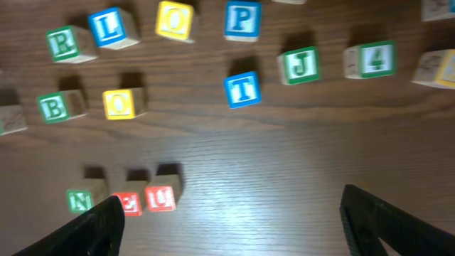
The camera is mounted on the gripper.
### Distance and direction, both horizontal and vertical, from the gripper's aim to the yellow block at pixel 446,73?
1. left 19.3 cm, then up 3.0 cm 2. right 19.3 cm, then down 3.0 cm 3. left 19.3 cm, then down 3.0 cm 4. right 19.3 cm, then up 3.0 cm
4. right 19.3 cm, then up 3.0 cm

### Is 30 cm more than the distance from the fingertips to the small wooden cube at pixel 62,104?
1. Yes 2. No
1. Yes

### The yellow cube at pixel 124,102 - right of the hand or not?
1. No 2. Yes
1. No

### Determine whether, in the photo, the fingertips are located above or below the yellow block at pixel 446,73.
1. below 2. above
1. below

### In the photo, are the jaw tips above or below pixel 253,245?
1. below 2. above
2. above

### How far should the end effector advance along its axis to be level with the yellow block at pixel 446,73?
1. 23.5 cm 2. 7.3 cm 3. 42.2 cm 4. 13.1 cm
4. 13.1 cm

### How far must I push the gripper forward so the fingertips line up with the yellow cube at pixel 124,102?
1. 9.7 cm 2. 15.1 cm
2. 15.1 cm

